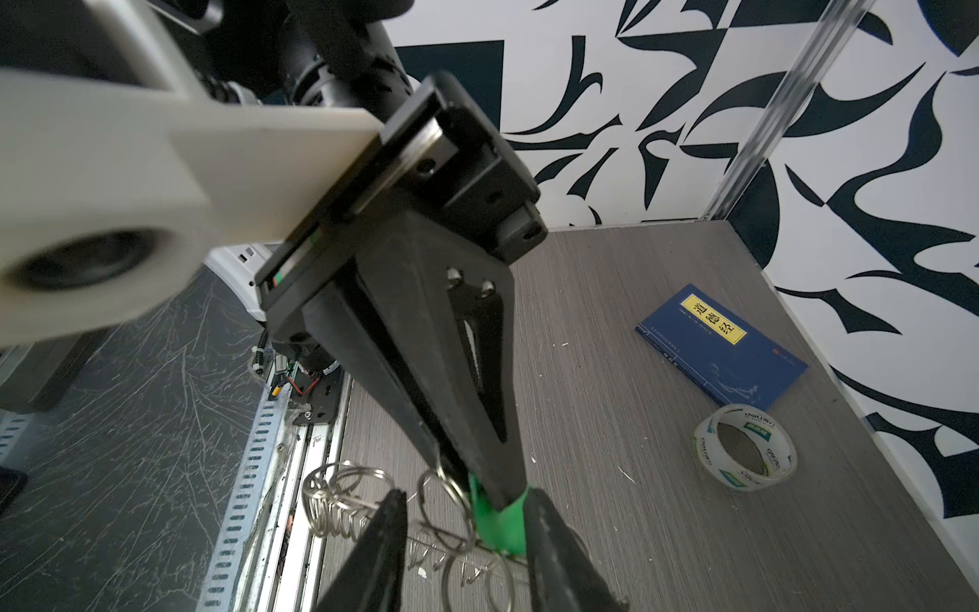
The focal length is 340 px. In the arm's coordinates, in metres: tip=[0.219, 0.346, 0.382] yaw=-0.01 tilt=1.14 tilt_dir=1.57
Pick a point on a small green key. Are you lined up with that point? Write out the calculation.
Small green key: at (495, 521)
Spot straight below the gripper: (463, 506)
Offset right in the image ~ 0.009 m
Offset up in the image ~ -0.003 m
Image right, in the arm's axes = (cos(yaw), sin(yaw)) = (cos(-0.01), sin(-0.01)) = (1.000, -0.010)
Image up, in the arm's axes = (-sin(yaw), cos(yaw)) = (0.010, 1.000)
Move = offset right * image right + offset up * image up = 0.009 * (1.000, -0.010) + (-0.003) * (0.010, 1.000) = (0.009, -0.003) m
Target = tip + move = (0.219, 0.346) + (0.009, -0.003) = (0.228, 0.343) m
Distance to move = sqrt(0.009**2 + (-0.003)**2) = 0.009 m
Lined up (within 0.02 m)? 0.009 < 0.02, so yes
